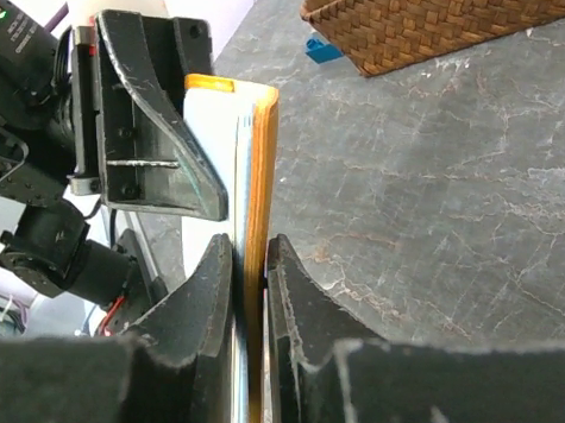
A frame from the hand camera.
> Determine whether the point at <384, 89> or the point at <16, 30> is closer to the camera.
The point at <16, 30>.
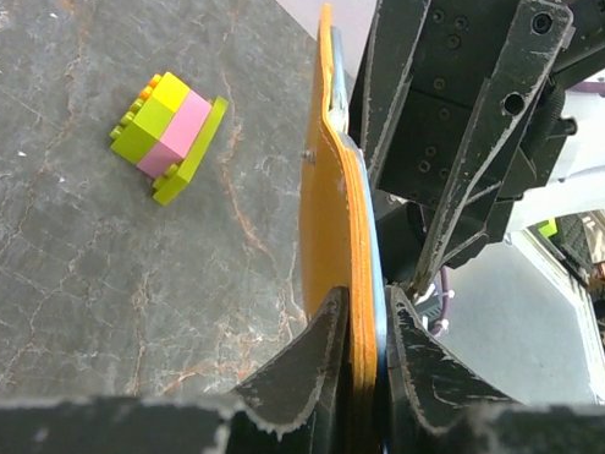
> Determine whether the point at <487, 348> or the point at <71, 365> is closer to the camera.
The point at <71, 365>.
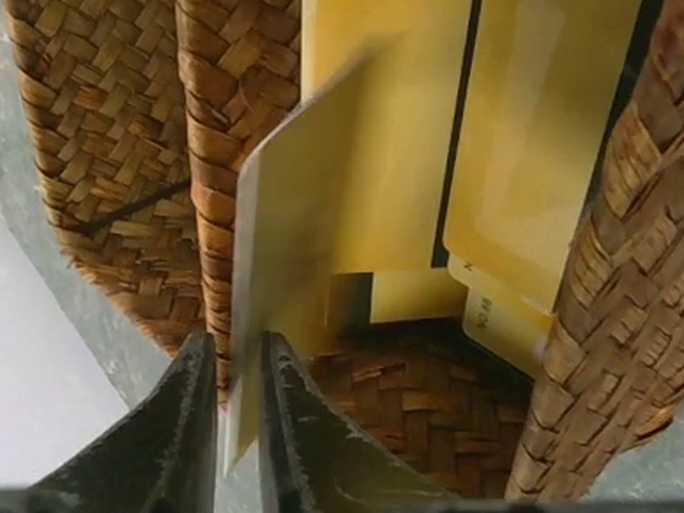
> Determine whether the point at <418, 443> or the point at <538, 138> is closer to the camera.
The point at <538, 138>.
